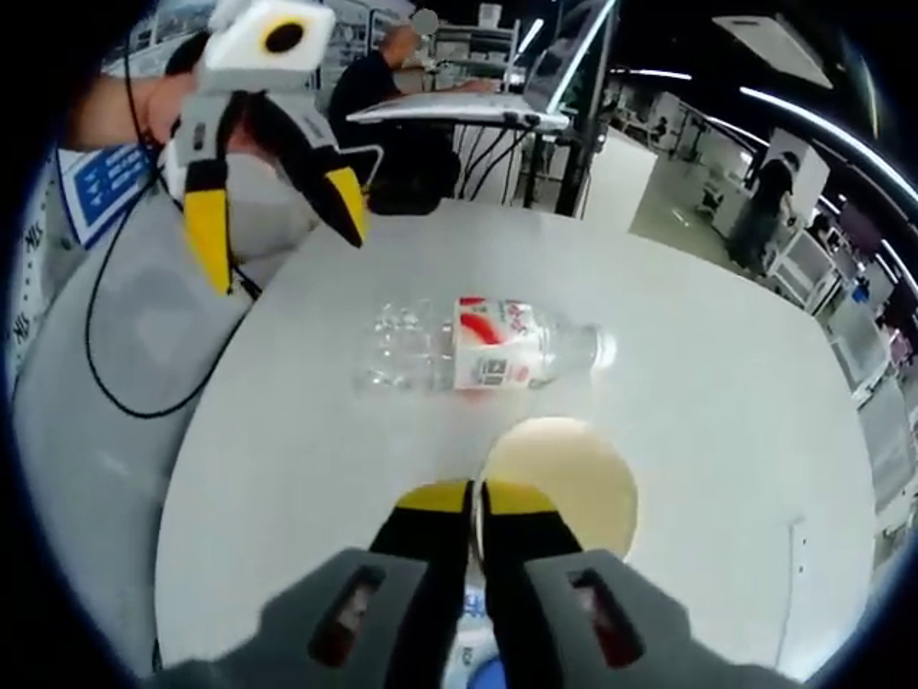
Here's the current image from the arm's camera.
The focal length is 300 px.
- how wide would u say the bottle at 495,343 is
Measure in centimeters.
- 5.5 centimeters
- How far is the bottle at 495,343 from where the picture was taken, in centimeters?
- 17.1 centimeters
